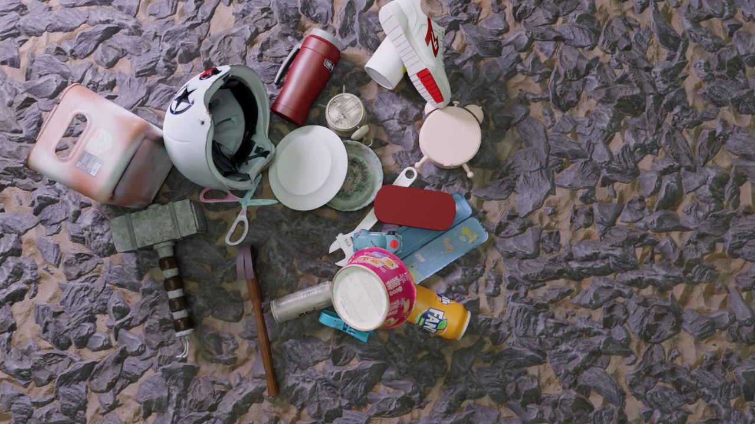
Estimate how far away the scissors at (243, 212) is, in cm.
118.7
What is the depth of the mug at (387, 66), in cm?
118.1
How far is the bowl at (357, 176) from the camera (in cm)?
118.2
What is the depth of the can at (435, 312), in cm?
114.6
